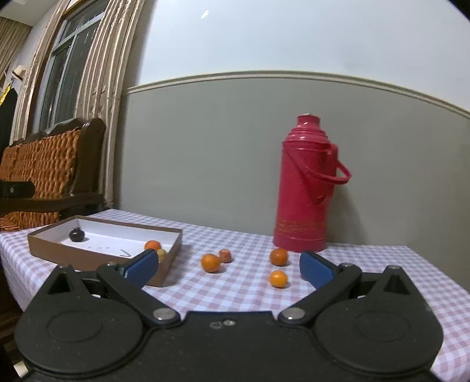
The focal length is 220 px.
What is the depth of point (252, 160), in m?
0.725
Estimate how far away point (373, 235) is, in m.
0.615
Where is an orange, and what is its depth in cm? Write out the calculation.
Location: (278, 279)
Edge pixels: (269, 279), (288, 279)
Span in pixels = 288 - 269 = 19 px
Physical span ≈ 3.3 cm
Distance = focal length × physical span / span in pixels = 220 × 3.3 / 19 = 38.2 cm
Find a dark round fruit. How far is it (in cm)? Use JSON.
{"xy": [77, 235], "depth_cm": 44.8}
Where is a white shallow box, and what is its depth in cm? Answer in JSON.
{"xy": [108, 240], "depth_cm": 49.7}
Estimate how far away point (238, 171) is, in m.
0.743
